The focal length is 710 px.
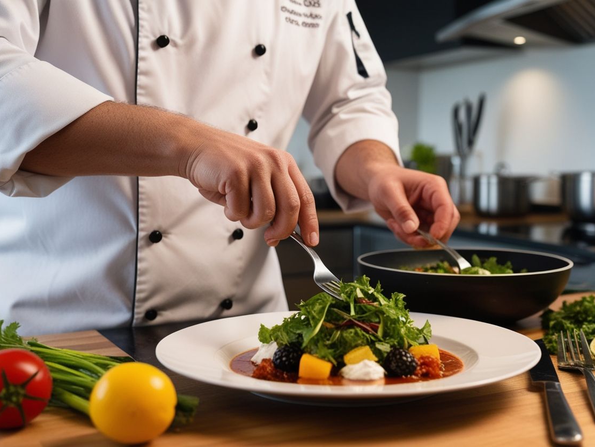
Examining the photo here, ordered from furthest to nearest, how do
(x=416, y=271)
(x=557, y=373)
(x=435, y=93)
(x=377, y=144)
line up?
(x=435, y=93), (x=377, y=144), (x=416, y=271), (x=557, y=373)

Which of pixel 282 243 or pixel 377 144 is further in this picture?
pixel 282 243

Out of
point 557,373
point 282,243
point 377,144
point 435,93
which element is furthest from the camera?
point 435,93

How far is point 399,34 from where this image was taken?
3.50 meters

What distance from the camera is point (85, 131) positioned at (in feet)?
2.89

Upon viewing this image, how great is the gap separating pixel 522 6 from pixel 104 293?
6.12 feet

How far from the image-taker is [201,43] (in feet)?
3.98

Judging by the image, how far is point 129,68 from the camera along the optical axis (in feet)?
3.82

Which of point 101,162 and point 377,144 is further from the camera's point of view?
point 377,144

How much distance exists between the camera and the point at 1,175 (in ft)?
2.98

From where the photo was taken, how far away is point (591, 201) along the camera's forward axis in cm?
246

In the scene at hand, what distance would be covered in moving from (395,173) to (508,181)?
170 cm

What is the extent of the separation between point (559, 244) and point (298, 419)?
170cm

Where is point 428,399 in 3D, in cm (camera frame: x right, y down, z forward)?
(14, 18, 74)

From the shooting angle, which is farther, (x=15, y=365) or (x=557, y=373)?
(x=557, y=373)

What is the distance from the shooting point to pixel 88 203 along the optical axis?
1.15 metres

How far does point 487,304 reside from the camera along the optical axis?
1.01 metres

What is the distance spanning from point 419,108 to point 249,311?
2.93 meters

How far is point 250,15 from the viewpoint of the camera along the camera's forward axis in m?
1.26

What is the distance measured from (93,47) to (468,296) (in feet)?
2.28

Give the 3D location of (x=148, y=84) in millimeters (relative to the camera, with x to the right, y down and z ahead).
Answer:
(-245, -228, 1166)

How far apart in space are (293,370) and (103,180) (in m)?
0.55

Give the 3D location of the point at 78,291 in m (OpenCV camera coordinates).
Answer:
(-0.36, 0.11, 1.16)
